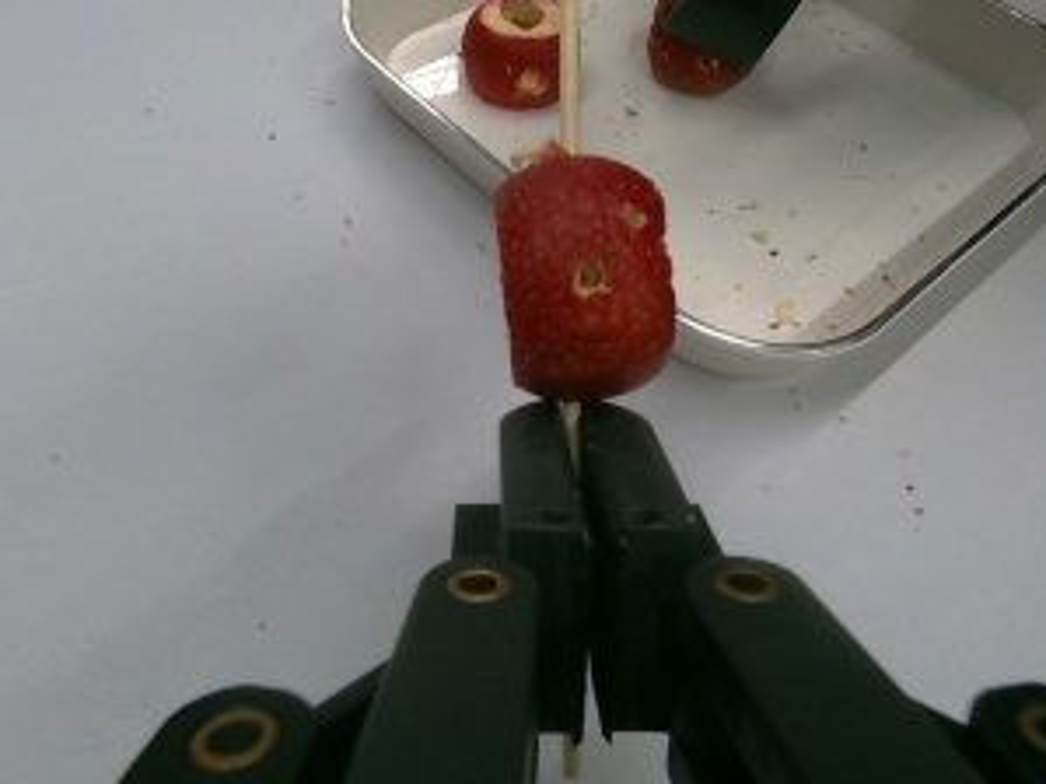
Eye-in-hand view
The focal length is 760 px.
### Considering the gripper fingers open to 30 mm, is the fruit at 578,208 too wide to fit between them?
nope

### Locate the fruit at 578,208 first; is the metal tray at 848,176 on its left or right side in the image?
right

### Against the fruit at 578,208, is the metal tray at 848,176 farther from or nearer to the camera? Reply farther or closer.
farther

